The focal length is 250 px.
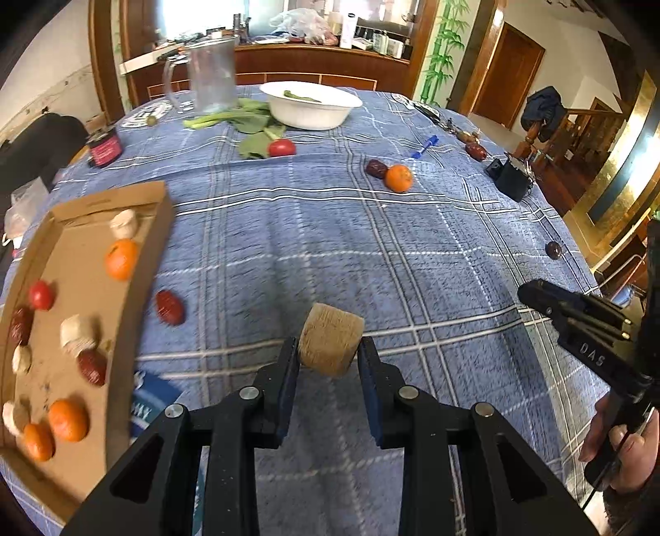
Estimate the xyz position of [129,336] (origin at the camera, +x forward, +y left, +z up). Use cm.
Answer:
(13.0, 13.5, -4.0)

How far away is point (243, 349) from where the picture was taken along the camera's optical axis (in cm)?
15.6

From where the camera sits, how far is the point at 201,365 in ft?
0.479

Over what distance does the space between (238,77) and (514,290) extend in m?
1.011

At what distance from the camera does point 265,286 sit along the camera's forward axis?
18.4cm

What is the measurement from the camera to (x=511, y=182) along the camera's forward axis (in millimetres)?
299

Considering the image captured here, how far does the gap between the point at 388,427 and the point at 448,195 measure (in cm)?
29.8

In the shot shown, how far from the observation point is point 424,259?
0.719 feet

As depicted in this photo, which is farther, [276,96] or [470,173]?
[470,173]

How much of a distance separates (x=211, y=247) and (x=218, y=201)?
0.060 metres

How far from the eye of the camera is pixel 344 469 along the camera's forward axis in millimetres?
122

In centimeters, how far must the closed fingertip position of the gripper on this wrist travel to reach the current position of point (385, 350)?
5.8

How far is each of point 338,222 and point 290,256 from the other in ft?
0.192

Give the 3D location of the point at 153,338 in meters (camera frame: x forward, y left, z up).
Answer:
(0.149, 0.128, -0.045)

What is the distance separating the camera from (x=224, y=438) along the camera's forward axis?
5.3cm

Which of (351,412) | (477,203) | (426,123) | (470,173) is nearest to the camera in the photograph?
(351,412)

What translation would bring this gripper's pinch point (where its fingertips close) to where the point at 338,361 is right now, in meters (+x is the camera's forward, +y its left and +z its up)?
(-0.025, -0.005, -0.001)

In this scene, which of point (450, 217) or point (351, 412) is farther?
point (450, 217)

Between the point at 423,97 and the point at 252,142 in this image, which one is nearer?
the point at 252,142

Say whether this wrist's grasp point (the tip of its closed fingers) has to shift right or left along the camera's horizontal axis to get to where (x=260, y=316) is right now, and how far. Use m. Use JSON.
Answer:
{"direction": "left", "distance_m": 0.047}

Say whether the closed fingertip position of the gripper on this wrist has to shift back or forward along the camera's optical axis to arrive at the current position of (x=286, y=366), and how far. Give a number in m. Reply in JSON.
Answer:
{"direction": "back", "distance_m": 0.040}

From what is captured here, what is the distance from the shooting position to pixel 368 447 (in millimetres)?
131

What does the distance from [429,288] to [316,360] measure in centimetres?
13.5

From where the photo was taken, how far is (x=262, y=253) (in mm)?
199

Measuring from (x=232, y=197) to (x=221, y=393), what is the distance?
18.3cm

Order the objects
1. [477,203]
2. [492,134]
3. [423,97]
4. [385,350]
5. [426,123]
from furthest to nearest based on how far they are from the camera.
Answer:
[492,134] → [423,97] → [426,123] → [477,203] → [385,350]

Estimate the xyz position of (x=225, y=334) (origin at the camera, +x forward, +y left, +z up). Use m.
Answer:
(0.160, 0.070, -0.039)
